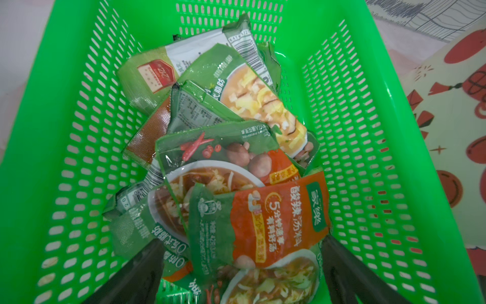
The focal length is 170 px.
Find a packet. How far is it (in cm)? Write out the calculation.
Pixel: (220, 71)
Opposite edges: (197, 59), (307, 133)
Size in the image = √((307 - 197)² + (133 - 59)²) = 133 px
True size ≈ 12.6 cm
Distance from the camera = focal length · true size / size in the image = 170 · 12.6 / 133 = 16.1 cm
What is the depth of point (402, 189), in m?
0.13
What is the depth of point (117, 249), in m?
0.11
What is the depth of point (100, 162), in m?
0.12
